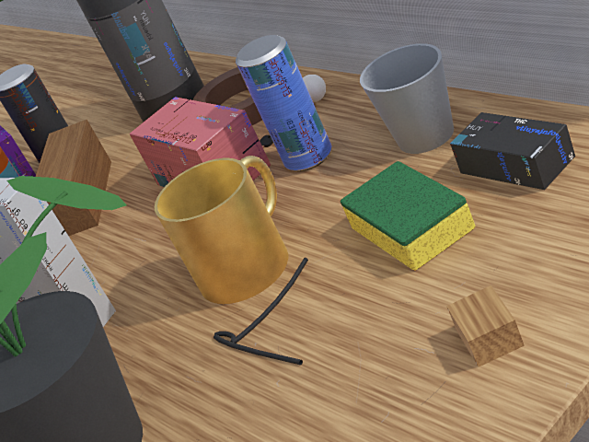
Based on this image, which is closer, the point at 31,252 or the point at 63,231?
the point at 31,252

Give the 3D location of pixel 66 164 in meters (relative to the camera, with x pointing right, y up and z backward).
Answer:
(-0.248, 0.062, -1.157)

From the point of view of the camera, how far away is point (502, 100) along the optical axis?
1.04 metres

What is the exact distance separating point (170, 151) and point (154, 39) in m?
0.20

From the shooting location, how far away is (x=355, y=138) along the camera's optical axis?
3.581ft

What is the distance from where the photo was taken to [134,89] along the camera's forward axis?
126.2 centimetres

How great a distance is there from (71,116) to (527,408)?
0.88m

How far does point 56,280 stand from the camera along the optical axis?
37.26 inches

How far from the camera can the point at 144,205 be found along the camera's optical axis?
1149mm

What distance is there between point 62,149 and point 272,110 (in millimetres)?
288

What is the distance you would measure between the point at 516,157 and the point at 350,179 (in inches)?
7.48

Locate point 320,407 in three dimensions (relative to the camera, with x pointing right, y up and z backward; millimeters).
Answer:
(20, -140, -800)

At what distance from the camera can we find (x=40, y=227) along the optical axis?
3.056ft

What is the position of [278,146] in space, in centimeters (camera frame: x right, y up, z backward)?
(-1.6, 7.4, -106.9)

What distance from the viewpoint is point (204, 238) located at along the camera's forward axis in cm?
90.5

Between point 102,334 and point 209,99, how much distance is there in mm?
514

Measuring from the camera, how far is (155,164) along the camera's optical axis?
113.9 centimetres

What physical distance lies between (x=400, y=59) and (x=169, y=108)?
26.6cm

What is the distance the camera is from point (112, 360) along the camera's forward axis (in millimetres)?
810
